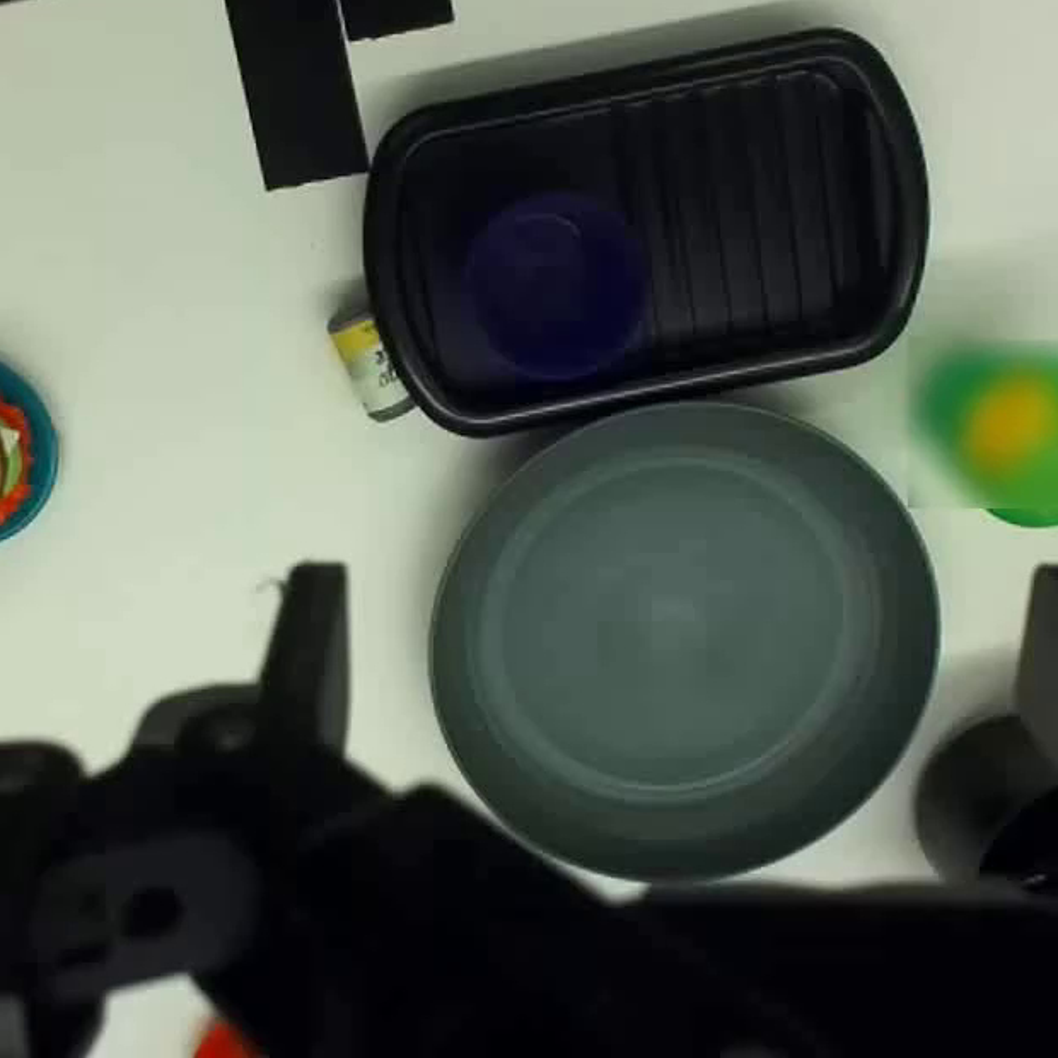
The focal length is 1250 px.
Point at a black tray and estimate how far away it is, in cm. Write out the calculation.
Location: (741, 142)
Edges: (368, 286), (925, 181)
Span in pixels = sqrt((925 - 368)^2 + (286 - 181)^2) = 567 px
Physical span: about 26.1 cm
Distance = focal length * physical span / span in pixels = 1250 * 26.1 / 567 = 57.5 cm
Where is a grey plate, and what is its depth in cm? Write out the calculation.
Location: (686, 611)
Edges: (432, 640), (937, 640)
Span in pixels = 937 - 432 = 505 px
Physical span: about 25.3 cm
Distance = focal length * physical span / span in pixels = 1250 * 25.3 / 505 = 62.6 cm
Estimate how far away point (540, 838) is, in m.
0.640
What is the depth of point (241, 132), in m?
0.592
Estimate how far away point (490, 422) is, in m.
0.602
